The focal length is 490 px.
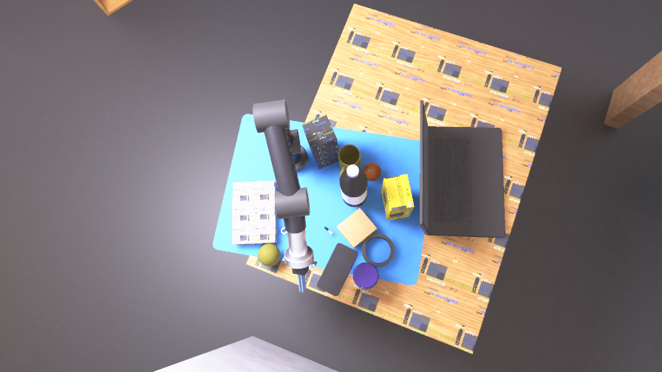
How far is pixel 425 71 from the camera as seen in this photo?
158.3 cm

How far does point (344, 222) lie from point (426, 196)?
251 mm

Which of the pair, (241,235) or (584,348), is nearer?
(241,235)

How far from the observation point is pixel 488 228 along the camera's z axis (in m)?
1.449

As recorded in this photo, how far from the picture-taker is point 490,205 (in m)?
1.463

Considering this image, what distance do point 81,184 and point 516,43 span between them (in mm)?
2113

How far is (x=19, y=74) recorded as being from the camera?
240.1cm

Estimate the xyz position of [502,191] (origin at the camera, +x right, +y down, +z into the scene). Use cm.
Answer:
(51.3, 1.7, 147.0)

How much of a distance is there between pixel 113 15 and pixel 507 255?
2.192 meters

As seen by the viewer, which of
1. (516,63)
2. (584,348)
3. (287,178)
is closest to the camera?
(287,178)

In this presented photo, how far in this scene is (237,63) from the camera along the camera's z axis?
7.690 feet

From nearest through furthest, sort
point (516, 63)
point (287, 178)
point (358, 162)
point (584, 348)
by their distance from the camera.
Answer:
1. point (287, 178)
2. point (358, 162)
3. point (516, 63)
4. point (584, 348)

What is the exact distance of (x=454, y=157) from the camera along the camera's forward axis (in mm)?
1501

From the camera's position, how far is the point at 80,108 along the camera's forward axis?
234.1 cm

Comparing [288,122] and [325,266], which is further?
[325,266]

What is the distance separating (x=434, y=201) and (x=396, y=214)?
0.505 ft

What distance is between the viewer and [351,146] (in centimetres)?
144.4

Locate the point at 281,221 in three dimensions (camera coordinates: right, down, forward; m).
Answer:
(-0.153, 0.108, 1.502)

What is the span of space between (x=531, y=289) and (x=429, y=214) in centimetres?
85.3

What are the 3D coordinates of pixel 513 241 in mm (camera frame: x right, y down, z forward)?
(774, 237, 2081)

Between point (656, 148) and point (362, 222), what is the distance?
4.964ft

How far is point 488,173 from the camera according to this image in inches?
58.46

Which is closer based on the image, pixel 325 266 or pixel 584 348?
pixel 325 266
